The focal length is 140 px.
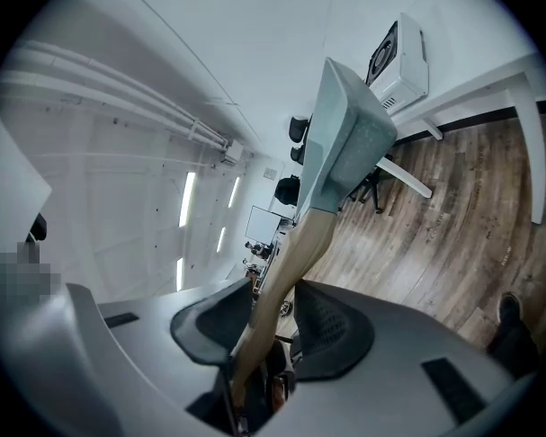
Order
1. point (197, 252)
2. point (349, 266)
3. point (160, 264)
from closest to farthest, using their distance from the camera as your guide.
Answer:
point (349, 266) < point (160, 264) < point (197, 252)

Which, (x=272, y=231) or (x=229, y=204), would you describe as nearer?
(x=272, y=231)

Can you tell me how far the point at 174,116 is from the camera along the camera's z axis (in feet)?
4.623

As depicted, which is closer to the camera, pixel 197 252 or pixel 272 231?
pixel 272 231

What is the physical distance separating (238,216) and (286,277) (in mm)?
5363

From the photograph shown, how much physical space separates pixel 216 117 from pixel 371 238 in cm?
358.7

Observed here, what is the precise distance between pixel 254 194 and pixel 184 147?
9.519ft

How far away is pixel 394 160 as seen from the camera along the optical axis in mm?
1130

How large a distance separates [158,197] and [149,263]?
6.009ft

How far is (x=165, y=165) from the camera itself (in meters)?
2.538

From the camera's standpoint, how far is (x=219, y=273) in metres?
5.593

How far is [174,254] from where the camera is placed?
377.6 cm

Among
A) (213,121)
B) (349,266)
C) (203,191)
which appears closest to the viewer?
(349,266)

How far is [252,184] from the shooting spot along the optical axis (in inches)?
201.59

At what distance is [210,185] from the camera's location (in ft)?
14.753

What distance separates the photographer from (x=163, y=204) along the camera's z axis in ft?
9.382

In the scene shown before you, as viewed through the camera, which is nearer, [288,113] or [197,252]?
[288,113]

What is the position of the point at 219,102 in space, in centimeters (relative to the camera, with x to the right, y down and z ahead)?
(-88.2, -189.2, 169.6)

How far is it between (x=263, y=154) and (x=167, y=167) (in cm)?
342.2

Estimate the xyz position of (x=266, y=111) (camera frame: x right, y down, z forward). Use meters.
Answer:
(-0.095, -1.614, 1.725)

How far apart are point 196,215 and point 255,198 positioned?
2.255 metres

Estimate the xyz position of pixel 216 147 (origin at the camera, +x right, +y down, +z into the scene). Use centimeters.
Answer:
(-141.2, -177.3, 297.8)

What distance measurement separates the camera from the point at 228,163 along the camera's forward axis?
459.1cm
